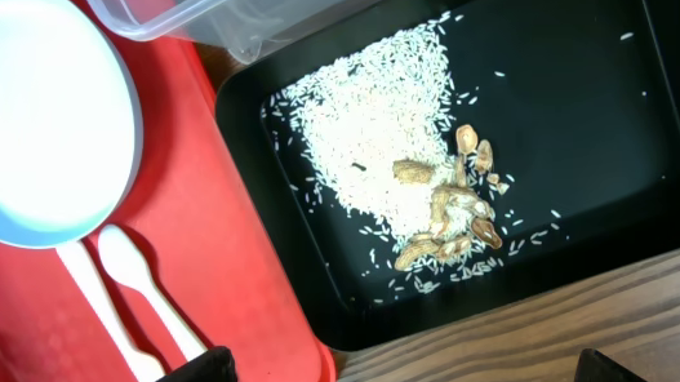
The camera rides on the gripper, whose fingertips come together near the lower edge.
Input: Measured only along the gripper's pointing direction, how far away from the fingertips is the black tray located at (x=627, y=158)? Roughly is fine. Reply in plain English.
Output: For the fingertips to be even with the black tray, the arm must advance 18 centimetres.
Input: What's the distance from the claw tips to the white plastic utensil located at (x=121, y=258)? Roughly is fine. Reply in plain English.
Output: The distance from the fingertips to the white plastic utensil located at (x=121, y=258) is 30 centimetres.
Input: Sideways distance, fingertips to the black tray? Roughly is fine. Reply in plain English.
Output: Centering the tool tip on the black tray calls for a sideways translation of 14 centimetres right.
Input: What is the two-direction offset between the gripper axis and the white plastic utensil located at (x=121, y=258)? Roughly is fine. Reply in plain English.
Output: The in-plane displacement from the gripper axis to the white plastic utensil located at (x=121, y=258) amounts to 21 centimetres left and 9 centimetres down.
